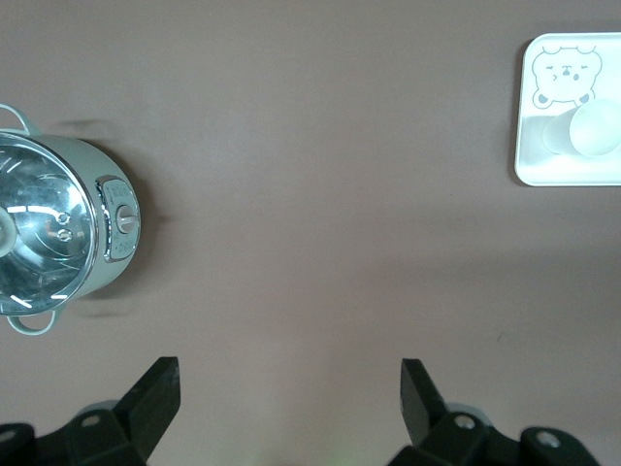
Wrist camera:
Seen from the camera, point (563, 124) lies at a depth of 52 cm.
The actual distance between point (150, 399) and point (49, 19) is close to 68 cm.
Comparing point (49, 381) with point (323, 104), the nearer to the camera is point (323, 104).
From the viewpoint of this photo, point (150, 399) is 12 cm away.
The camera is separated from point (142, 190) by 61 cm.
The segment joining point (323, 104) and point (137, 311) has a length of 46 cm.
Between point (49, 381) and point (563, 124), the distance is 93 cm.
